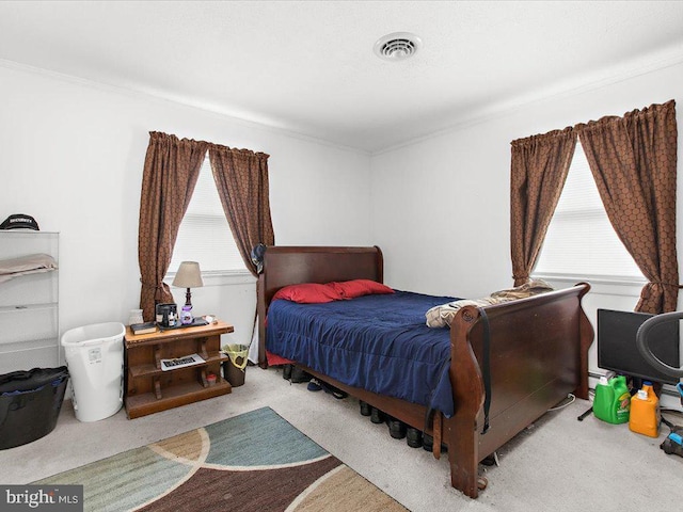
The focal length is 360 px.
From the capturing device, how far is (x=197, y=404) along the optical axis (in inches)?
109

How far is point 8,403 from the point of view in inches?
83.8

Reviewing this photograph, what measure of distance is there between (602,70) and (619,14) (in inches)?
29.8

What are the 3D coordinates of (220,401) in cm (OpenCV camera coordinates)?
(-96, 115, 282)

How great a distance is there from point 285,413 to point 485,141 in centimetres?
319

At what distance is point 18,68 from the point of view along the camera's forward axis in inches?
105

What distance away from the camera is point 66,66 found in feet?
8.96

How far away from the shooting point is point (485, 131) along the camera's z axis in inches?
145

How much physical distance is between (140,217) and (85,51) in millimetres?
1267

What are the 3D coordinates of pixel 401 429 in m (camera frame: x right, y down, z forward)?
(0.38, 1.10, 2.27)

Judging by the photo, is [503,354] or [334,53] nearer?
[503,354]

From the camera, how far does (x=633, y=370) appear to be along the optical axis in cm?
252

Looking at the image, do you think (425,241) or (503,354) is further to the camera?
(425,241)

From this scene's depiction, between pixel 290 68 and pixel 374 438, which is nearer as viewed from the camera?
pixel 374 438

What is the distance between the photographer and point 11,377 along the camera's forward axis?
2.39 meters

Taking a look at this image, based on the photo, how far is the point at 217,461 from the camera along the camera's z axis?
2.02m

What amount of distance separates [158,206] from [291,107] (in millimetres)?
1570

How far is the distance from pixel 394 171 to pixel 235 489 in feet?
12.7

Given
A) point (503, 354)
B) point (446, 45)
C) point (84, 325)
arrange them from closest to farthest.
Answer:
point (503, 354), point (446, 45), point (84, 325)

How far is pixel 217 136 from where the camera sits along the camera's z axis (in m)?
3.63

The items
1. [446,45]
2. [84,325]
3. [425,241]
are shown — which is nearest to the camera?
[446,45]

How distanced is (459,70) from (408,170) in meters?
1.71

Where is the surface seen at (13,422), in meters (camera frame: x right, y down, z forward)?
(-1.99, 1.01, 2.16)
